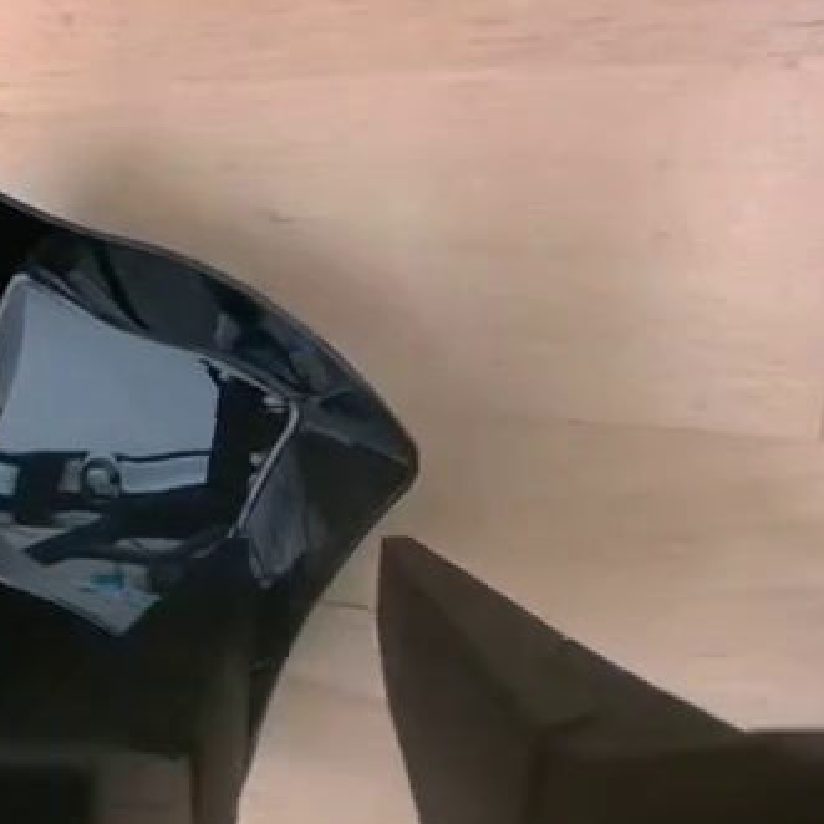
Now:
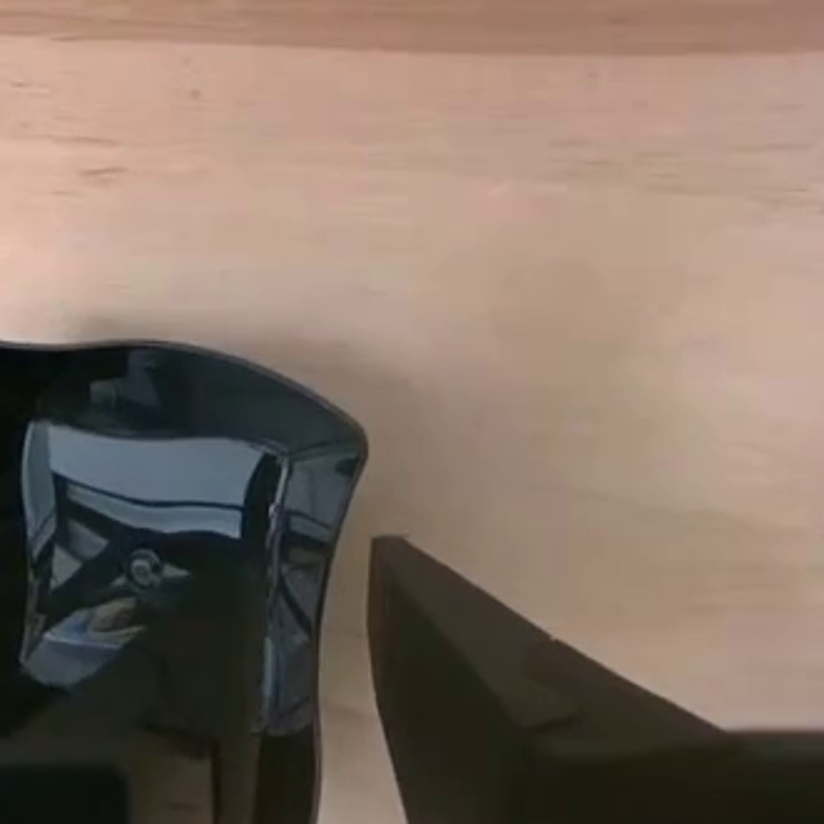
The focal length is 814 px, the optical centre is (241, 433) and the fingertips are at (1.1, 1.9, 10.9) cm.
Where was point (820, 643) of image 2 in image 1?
out of view
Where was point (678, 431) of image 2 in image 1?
[652, 338]
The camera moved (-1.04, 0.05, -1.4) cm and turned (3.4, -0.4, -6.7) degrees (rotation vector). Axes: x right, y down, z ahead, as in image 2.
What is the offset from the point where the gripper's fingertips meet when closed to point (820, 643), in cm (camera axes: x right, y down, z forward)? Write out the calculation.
Match in image 1: out of view, so can't triangulate
Depth ~ 11.5 cm
Right of the camera = (x - centre x) * depth / focal length = (820 - 241) * 11.5 / 814 = 8.2 cm
Down from the camera = (y - centre y) * depth / focal length = (643 - 433) * 11.5 / 814 = 3.0 cm
From the fingertips = (right, down, depth) - fingertips = (8.2, 3.0, 11.5) - (1.1, 1.9, 10.9) = (7.1, 1.1, 0.6) cm
Between the fingers? no
